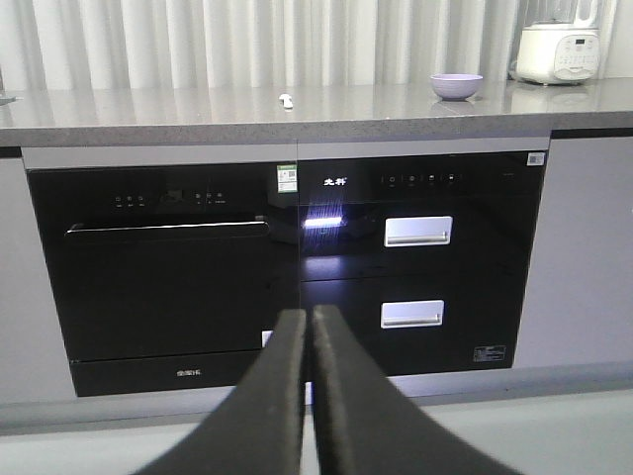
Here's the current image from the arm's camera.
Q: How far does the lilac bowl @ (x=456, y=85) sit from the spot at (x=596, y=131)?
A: around 33.9 cm
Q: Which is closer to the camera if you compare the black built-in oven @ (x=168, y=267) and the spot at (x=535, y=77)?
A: the black built-in oven @ (x=168, y=267)
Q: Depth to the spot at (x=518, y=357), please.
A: around 138.4 cm
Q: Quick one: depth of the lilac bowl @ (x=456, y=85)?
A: around 125.3 cm
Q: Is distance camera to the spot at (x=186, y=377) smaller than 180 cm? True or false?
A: true
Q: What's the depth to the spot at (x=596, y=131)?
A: around 114.1 cm
